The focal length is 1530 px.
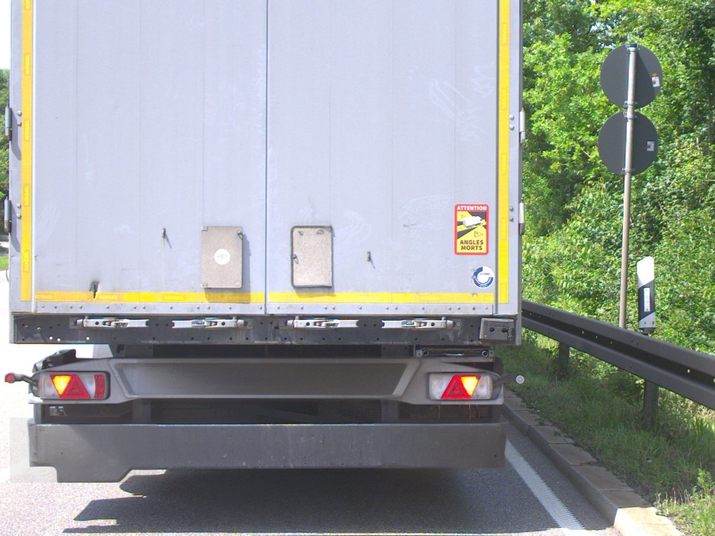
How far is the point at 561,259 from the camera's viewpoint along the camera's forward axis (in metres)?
27.1

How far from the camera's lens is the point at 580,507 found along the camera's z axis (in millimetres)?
8587

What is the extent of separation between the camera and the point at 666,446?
10.1m

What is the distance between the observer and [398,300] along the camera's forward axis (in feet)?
24.8

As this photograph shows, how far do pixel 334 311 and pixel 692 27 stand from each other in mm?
12912

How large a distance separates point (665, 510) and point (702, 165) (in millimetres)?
12698

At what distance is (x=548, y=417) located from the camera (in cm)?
1235

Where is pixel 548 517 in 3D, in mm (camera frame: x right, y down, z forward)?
(1056, 1366, 8444)

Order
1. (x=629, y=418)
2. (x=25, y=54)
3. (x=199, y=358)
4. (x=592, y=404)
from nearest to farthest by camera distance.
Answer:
(x=25, y=54) → (x=199, y=358) → (x=629, y=418) → (x=592, y=404)

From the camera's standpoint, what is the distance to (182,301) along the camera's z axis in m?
7.53

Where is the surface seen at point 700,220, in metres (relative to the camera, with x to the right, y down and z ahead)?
(4.42, -0.60, 19.66)

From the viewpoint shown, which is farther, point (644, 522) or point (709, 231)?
point (709, 231)

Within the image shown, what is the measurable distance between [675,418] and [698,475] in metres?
2.04

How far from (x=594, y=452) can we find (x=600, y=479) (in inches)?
46.4

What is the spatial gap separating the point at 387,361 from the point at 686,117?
13.8 metres

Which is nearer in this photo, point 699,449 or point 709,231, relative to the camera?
point 699,449

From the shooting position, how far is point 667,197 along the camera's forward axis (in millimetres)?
21165

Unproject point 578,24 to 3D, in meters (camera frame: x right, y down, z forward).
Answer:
(4.31, -4.72, 29.78)

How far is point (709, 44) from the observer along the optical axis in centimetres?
1680

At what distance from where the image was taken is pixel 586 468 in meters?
9.64

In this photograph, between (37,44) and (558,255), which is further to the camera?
(558,255)

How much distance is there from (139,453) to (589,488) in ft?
9.59

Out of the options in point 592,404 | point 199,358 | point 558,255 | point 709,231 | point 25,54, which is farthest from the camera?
point 558,255
